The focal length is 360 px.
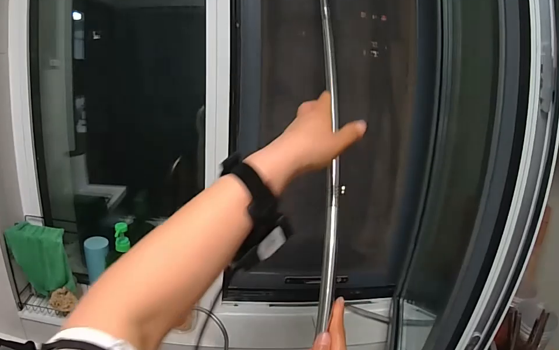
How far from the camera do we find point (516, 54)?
0.295 metres

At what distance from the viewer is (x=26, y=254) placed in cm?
67.8

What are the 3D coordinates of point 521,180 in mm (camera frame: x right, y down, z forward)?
(268, 10, 323)

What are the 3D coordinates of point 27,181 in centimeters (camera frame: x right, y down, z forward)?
(-62.0, 2.4, 73.1)

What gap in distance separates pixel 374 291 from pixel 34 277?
958 millimetres

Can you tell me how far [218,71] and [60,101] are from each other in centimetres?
63.6

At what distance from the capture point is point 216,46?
72.2 centimetres

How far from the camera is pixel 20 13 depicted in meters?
0.619

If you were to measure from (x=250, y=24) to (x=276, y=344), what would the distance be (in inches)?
30.91

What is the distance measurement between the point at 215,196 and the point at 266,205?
49 millimetres

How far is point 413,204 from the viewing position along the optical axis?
86.5cm

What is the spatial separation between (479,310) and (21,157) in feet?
3.212

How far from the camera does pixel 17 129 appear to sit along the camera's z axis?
0.699 metres

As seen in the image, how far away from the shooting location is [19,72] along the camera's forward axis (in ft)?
2.160

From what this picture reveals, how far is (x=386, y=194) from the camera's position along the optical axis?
0.973 meters

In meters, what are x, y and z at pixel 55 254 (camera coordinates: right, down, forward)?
(-0.497, 0.190, 0.681)

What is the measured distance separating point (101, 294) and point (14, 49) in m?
0.752

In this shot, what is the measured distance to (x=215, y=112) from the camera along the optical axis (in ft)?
2.505
